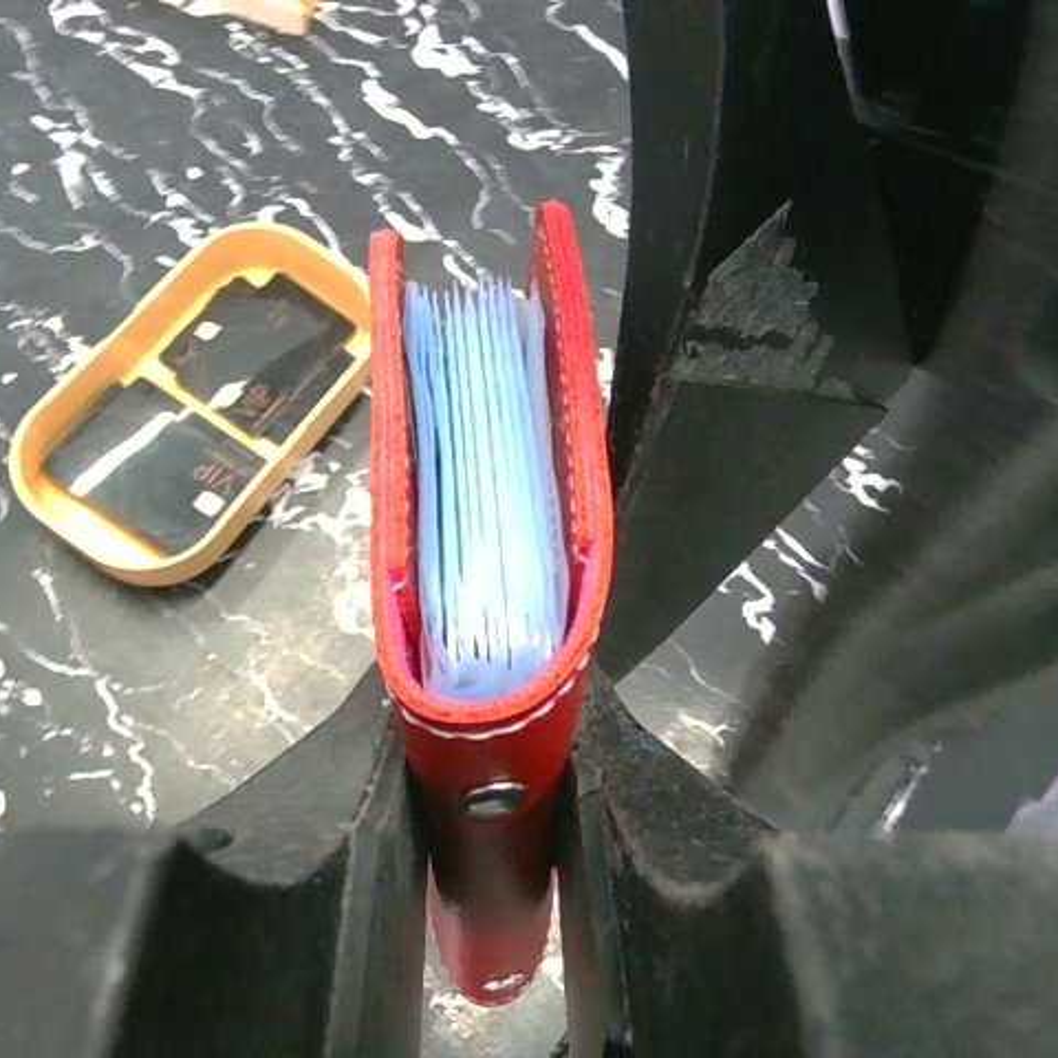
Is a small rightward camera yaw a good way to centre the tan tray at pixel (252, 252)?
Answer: No.
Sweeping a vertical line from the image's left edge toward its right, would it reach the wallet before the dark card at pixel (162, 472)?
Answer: No.
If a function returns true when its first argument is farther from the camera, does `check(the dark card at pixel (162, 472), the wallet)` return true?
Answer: Yes.
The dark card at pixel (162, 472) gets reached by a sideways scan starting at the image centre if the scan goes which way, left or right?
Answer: Left.
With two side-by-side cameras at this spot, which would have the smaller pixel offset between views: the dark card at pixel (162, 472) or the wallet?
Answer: The dark card.
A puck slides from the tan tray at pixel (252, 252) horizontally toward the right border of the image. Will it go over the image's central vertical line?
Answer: Yes.
